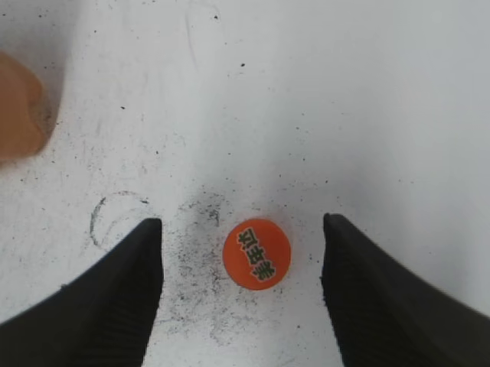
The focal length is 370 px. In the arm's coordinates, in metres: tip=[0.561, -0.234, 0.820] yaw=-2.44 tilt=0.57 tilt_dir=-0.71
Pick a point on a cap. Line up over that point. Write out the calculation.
Cap: pixel (256, 254)
Going straight down, the gripper lands at: (249, 242)
Gap right in the image ≈ 0.002 m
Gap up in the image ≈ -0.006 m
Image right, in the arm's axes = (cos(yaw), sin(yaw)) = (cos(-2.44), sin(-2.44)) = (-0.764, -0.645)
Image up, in the arm's axes = (-sin(yaw), cos(yaw)) = (0.645, -0.764)
Move = gap right · image right + gap up · image up = 0.002 · (-0.764, -0.645) + (-0.006) · (0.645, -0.764) = (-0.005, 0.003) m
New position = tip + move = (0.561, -0.234) + (-0.005, 0.003) = (0.556, -0.231) m
Distance to move = √((-0.005)² + 0.003²) = 0.006 m
Lined up already (within 0.02 m)? 0.006 < 0.02, so yes
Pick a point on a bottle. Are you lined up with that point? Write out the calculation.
Bottle: pixel (19, 115)
Going straight down, the gripper lands at: (249, 242)
Gap right in the image ≈ -0.094 m
Gap up in the image ≈ 0.052 m
Image right, in the arm's axes = (cos(yaw), sin(yaw)) = (cos(-2.44), sin(-2.44)) = (-0.764, -0.645)
Image up, in the arm's axes = (-sin(yaw), cos(yaw)) = (0.645, -0.764)
Move = gap right · image right + gap up · image up = -0.094 · (-0.764, -0.645) + 0.052 · (0.645, -0.764) = (0.105, 0.021) m
New position = tip + move = (0.561, -0.234) + (0.105, 0.021) = (0.666, -0.213) m
Distance to move = √(0.105² + 0.021²) = 0.107 m
Lined up (within 0.02 m)? 0.107 ≥ 0.02, so no
